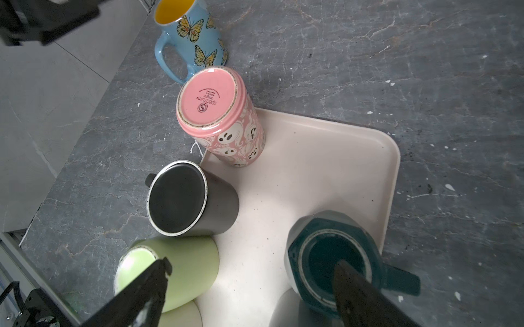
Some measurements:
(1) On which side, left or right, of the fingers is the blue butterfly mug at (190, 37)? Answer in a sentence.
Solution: To line up with the blue butterfly mug at (190, 37), the gripper must shift left.
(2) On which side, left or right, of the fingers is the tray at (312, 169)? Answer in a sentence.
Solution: To line up with the tray at (312, 169), the gripper must shift right.
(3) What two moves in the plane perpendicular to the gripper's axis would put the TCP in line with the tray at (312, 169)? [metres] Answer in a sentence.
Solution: Aligning the claw with the tray at (312, 169) in the gripper frame takes 0.091 meters right and 0.039 meters down.
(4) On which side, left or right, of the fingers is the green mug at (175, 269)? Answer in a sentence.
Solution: To line up with the green mug at (175, 269), the gripper must shift left.
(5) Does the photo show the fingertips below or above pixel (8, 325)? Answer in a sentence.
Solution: The fingertips appear above pixel (8, 325) in the photo.
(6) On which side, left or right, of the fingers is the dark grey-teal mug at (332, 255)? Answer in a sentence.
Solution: To line up with the dark grey-teal mug at (332, 255), the gripper must shift right.
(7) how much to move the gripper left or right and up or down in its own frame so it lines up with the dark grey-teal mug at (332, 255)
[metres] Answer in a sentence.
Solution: Aligning the claw with the dark grey-teal mug at (332, 255) in the end effector's frame takes 0.060 meters right and 0.028 meters down.
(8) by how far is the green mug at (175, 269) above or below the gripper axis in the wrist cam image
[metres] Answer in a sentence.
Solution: The gripper-frame vertical offset from the gripper line to the green mug at (175, 269) comes out to 0.097 meters down.
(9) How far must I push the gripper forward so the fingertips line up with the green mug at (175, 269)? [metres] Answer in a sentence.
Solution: Along the tool axis, the green mug at (175, 269) sits beyond the tool tip by 0.068 meters.
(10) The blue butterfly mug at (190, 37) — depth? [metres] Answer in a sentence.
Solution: The blue butterfly mug at (190, 37) lies at roughly 0.304 meters from the camera.
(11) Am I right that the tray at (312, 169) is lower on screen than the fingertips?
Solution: No.
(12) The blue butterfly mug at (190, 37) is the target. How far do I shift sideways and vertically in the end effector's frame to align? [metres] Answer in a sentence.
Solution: To line the gripper up with the blue butterfly mug at (190, 37) in its own frame, it should move 0.095 meters left and 0.126 meters up.
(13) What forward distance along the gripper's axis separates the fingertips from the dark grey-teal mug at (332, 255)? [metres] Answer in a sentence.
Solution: The axial distance from the jaws to the dark grey-teal mug at (332, 255) is 0.028 meters.
